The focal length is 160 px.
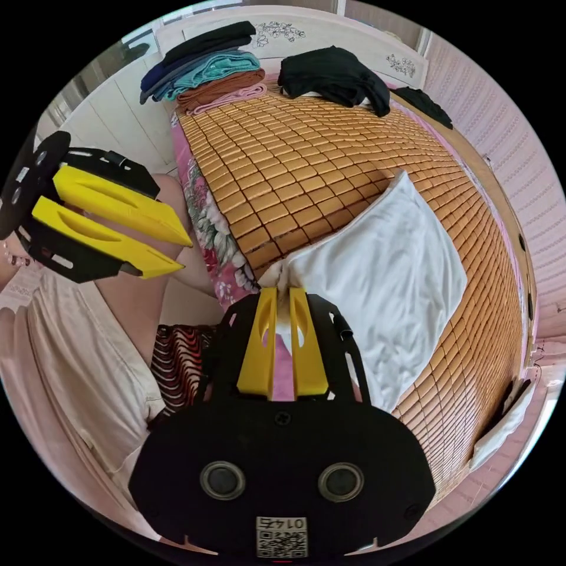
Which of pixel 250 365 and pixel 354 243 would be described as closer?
pixel 250 365

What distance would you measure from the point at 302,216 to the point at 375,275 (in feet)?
0.396

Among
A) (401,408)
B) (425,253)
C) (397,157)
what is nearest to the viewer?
(401,408)

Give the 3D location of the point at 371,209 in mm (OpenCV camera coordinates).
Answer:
(124, -110, 197)

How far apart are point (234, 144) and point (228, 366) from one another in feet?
1.152

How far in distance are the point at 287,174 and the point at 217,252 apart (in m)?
0.155

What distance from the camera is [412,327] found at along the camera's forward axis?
0.177 meters

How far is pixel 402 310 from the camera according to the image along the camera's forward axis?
0.593 ft

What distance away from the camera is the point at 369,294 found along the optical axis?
0.183m

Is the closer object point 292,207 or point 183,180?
point 292,207

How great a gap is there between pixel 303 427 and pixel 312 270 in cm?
15.4

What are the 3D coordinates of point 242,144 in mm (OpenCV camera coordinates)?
(-77, -267, 232)

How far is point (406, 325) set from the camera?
177 millimetres

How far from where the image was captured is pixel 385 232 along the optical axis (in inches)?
7.58

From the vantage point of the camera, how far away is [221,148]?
0.230 metres

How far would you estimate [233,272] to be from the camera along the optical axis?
19.5cm

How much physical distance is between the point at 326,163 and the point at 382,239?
0.158 metres

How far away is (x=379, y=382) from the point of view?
0.165 m

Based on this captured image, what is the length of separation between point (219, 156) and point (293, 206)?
17.9cm

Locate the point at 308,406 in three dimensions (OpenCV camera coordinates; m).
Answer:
(0.008, 0.040, 0.047)

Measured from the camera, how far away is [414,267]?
7.54 inches

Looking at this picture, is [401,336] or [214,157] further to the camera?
[214,157]

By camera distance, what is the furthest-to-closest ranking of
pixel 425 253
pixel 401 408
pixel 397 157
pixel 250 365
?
pixel 397 157, pixel 425 253, pixel 401 408, pixel 250 365
